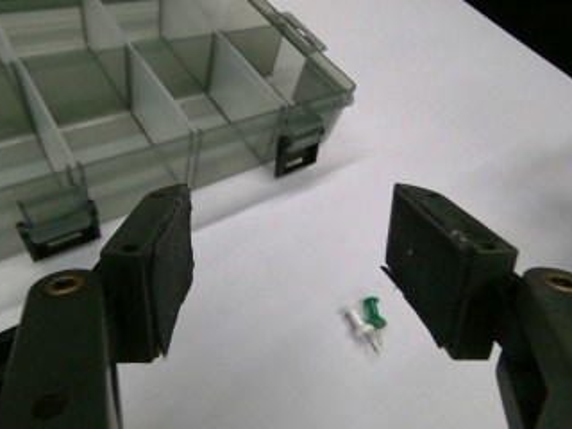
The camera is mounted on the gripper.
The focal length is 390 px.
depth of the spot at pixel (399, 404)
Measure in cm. Its depth is about 16.0 cm.
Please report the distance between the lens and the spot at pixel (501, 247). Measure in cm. It's about 7.5 cm away.
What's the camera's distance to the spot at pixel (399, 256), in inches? Close to 4.0 in.
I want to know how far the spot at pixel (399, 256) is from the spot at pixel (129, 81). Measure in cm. Straight line: 16.2 cm.
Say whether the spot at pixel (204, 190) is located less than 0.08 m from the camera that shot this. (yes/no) No
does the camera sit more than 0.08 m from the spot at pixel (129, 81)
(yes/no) Yes
